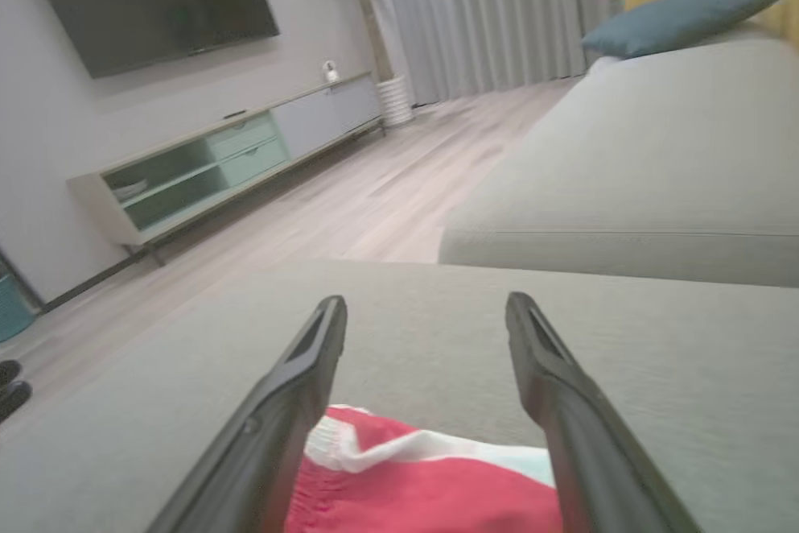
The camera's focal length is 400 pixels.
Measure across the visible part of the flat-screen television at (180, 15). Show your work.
Real size ≈ 118.7 cm
Edges: (58, 15), (272, 15)
Apparent size = 272 - 58 = 214 px
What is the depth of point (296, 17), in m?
2.819
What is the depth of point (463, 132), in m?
2.554
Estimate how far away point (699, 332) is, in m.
0.248
